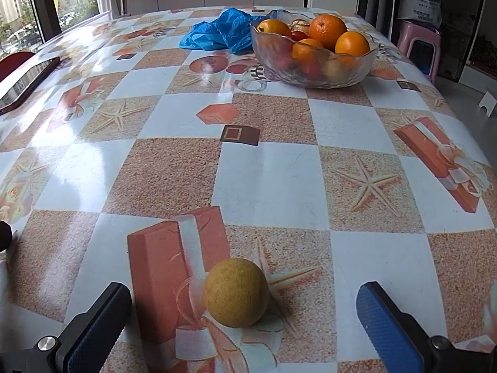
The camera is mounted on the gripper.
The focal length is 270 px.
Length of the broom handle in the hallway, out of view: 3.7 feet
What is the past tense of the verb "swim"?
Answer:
Swam
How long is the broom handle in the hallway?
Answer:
3.7 feet
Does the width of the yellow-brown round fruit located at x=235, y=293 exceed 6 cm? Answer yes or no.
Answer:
no
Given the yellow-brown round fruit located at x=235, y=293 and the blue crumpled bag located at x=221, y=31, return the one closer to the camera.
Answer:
yellow-brown round fruit
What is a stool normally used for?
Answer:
Sitting on
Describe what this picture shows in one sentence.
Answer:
A gripper's two fingers are on either side of a yellow-brown round object on a table with a checkered, starfish-patterned cloth, with a clear bowl of fruit and a crumpled blue bag farther back.
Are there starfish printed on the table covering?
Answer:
Yes, there are.
